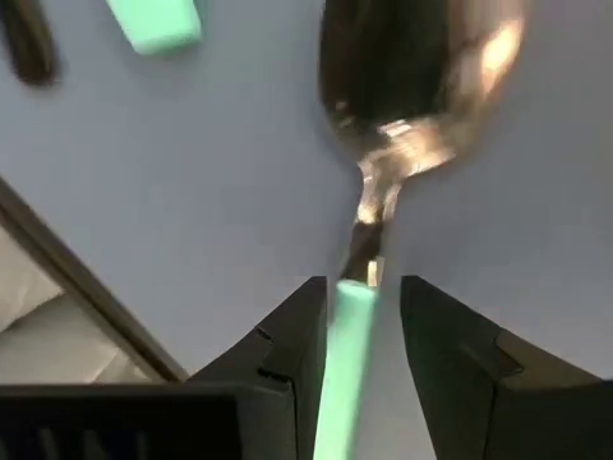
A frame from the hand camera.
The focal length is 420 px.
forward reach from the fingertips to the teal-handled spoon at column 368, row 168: 5 mm
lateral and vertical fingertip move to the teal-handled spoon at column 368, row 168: 2 mm to the left and 34 mm up
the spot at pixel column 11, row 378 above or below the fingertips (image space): below
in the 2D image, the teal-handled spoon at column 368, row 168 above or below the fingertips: above
